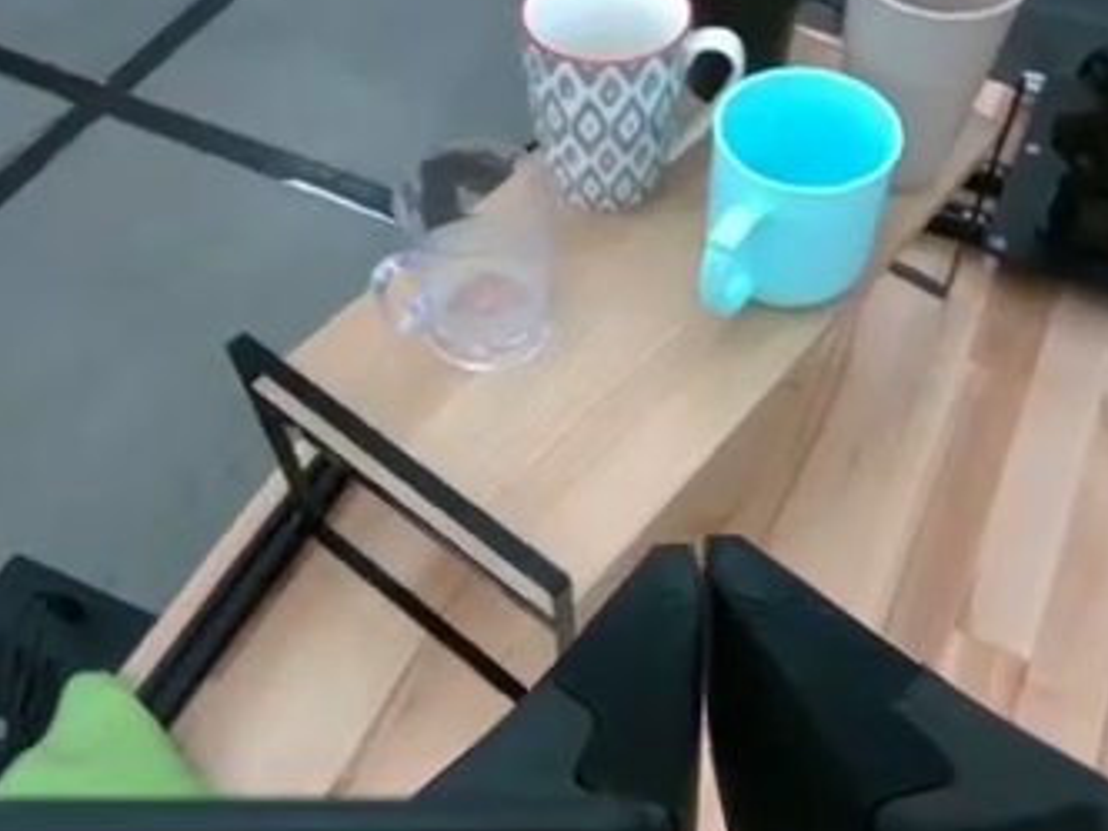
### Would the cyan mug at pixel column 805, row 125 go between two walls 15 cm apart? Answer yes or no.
yes

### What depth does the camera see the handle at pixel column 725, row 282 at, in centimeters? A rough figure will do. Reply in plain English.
That's 50 cm.

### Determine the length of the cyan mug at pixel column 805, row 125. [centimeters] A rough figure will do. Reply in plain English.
It's about 11 cm long.

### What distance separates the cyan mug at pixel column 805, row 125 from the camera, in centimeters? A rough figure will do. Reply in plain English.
About 53 cm from the camera.

